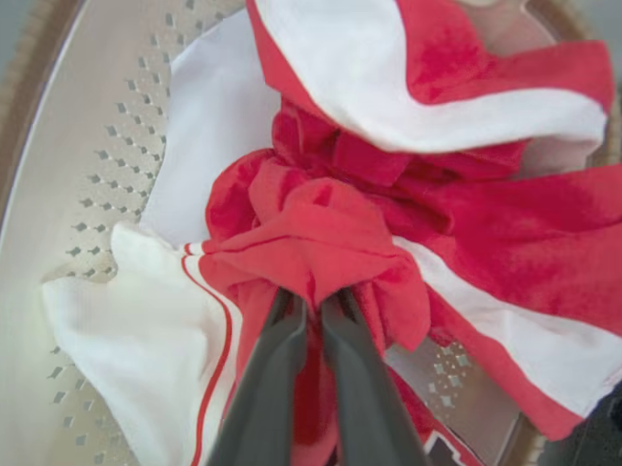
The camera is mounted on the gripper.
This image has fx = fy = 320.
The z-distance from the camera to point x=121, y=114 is 17 cm.
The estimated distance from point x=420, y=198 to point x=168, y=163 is 16 cm.
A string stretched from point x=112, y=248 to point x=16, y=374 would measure 8 cm.
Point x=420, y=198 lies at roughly 15 cm from the camera.
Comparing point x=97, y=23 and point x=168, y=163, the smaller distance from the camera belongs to point x=97, y=23.
